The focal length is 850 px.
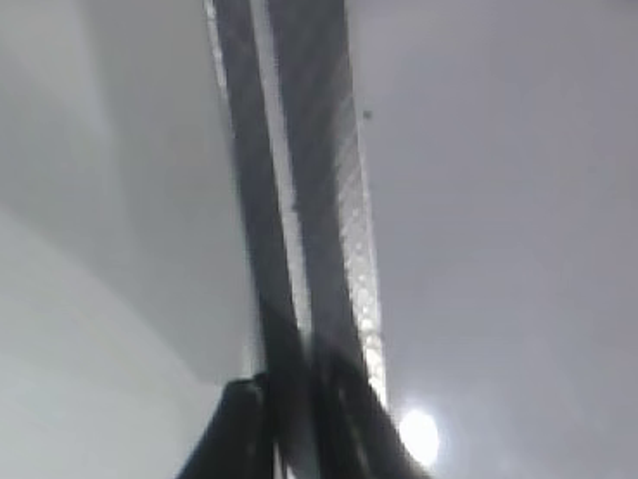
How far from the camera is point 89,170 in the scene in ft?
0.47

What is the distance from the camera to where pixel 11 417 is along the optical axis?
16.4cm

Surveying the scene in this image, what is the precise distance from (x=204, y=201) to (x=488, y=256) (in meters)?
0.05

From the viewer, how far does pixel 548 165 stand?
0.15 metres

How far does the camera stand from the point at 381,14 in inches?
5.17

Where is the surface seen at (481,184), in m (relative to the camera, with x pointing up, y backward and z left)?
(0.009, -0.146, -0.028)

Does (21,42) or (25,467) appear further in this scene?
(25,467)

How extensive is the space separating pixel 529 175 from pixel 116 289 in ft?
0.25

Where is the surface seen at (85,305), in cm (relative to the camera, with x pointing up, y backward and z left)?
(-1.2, -15.6, 4.3)

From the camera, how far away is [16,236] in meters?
0.15

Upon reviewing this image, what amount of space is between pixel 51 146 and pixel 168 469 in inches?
2.81

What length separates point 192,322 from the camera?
0.523 feet

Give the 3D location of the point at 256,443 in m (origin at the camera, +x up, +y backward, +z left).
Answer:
(-0.023, -0.098, 0.007)

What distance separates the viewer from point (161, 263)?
0.15 meters

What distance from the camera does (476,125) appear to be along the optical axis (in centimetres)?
14.2

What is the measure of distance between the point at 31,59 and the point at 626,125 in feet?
0.32

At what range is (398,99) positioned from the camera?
0.14m

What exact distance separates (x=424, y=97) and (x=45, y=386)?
0.294 ft

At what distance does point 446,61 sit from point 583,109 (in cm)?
2.5
